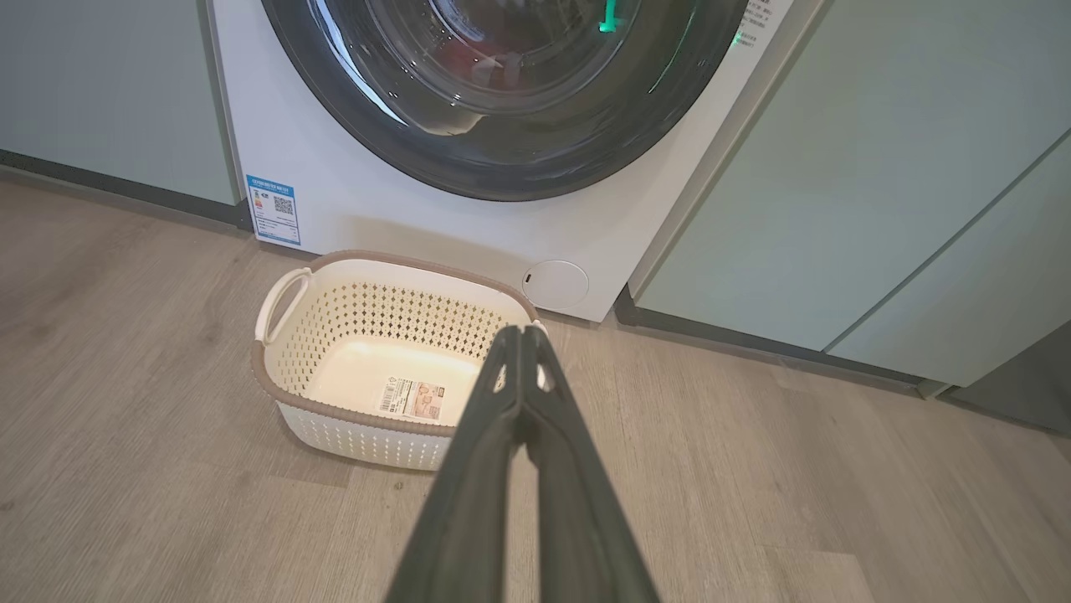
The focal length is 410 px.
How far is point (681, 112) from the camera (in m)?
0.452
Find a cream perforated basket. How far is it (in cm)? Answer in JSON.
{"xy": [370, 354], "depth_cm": 59.7}
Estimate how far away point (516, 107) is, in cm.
49.9
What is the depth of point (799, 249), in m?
0.631
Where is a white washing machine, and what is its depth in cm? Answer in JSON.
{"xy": [470, 135], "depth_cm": 50.2}
